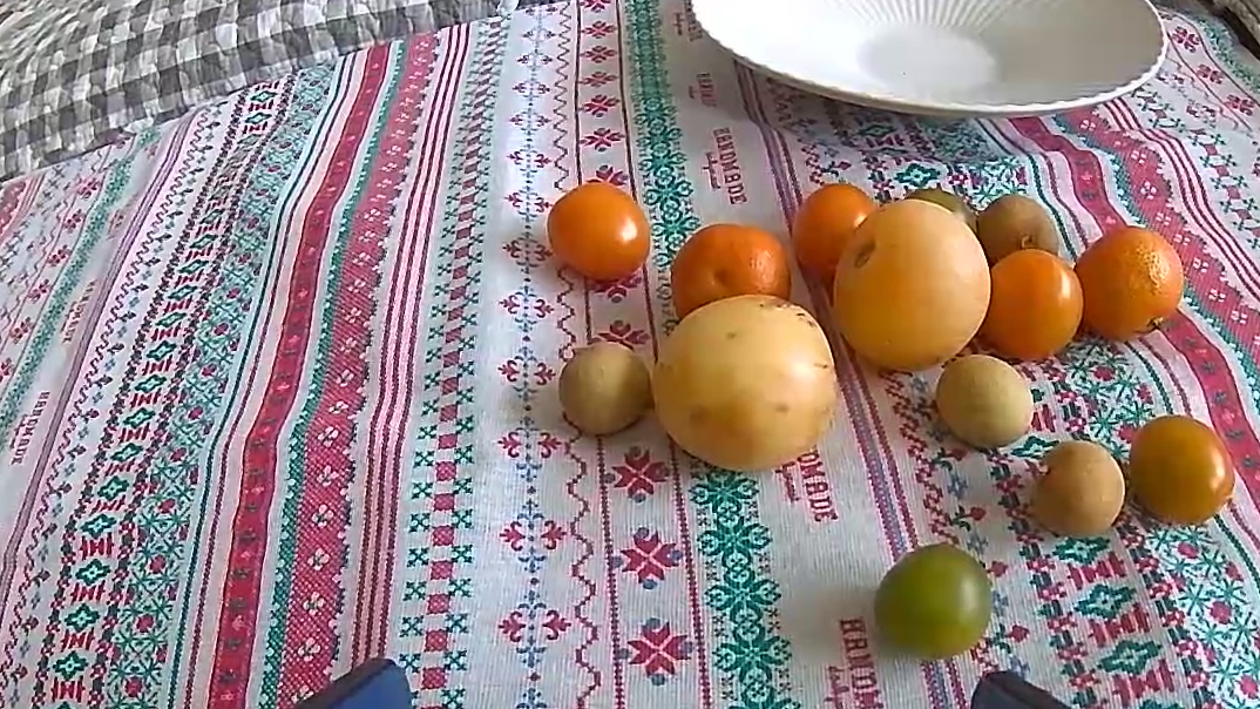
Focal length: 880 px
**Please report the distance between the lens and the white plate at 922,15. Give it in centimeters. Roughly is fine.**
That's 39 cm.

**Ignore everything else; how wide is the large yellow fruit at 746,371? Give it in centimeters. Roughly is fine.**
It measures about 5 cm.

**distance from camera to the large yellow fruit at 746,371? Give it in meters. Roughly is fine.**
It's roughly 0.23 m from the lens.

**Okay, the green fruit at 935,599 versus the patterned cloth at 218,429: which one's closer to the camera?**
That would be the green fruit.

